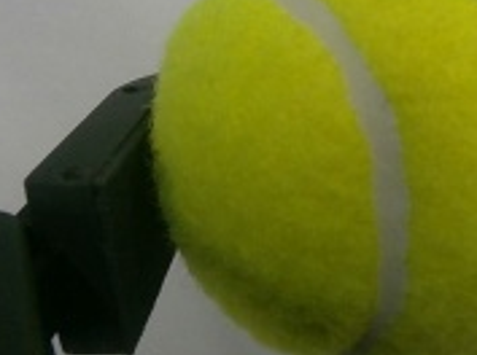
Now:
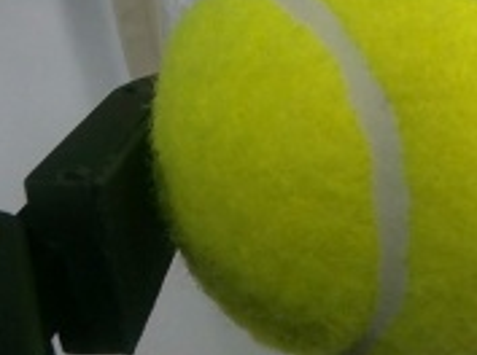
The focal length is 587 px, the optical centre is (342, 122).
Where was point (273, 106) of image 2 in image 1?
moved
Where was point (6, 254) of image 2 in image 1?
on the gripper
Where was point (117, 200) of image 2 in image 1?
on the gripper
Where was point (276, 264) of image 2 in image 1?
moved
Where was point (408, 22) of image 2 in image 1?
moved
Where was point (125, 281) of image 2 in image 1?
on the gripper
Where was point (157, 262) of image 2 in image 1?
on the gripper
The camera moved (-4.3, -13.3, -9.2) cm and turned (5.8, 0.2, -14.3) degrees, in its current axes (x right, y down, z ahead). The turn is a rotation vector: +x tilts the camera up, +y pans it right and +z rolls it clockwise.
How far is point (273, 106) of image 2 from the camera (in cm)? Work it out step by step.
Match in image 1: it moved, so can't triangulate
Estimated depth ≈ 6.4 cm
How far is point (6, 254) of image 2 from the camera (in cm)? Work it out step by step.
Match in image 1: it moves with the camera, so can't triangulate
Estimated depth ≈ 6.8 cm
